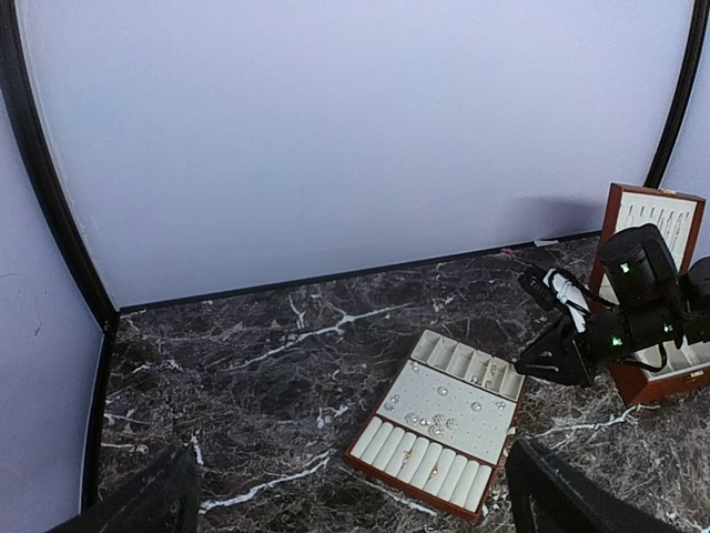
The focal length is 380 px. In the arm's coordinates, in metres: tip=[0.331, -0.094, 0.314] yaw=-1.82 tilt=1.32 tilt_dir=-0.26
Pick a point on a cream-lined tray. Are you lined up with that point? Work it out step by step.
Cream-lined tray: at (433, 439)
Going straight down, the gripper lands: below the image
Offset right in the image ≈ 0.100 m
Offset up in the image ≈ 0.143 m
Image right, in the arm's axes = (cos(yaw), sin(yaw)) = (cos(-1.82), sin(-1.82)) = (-0.247, -0.969)
Image up, in the arm's axes = (-sin(yaw), cos(yaw)) = (0.969, -0.247)
Move = offset right * image right + offset up * image up = 0.100 * (-0.247, -0.969) + 0.143 * (0.969, -0.247) = (0.114, -0.132) m
Target = tip + move = (0.331, -0.094) + (0.114, -0.132) = (0.445, -0.226) m
Length of the move = sqrt(0.114^2 + (-0.132)^2) = 0.174 m
Lined up (within 0.02 m)? 0.174 >= 0.02, so no
